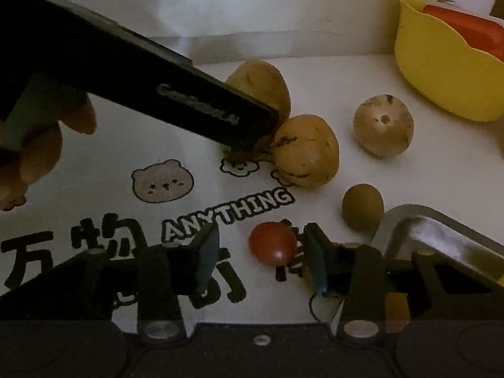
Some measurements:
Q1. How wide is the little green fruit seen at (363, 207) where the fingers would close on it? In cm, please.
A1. 2.7 centimetres, roughly.

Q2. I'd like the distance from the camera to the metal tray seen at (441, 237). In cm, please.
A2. 20.4 centimetres from the camera.

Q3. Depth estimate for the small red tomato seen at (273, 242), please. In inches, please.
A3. Around 6.6 inches.

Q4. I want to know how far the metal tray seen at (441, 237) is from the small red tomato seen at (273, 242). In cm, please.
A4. Roughly 12.2 centimetres.

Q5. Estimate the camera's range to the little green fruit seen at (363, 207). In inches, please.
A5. Its depth is about 7.7 inches.

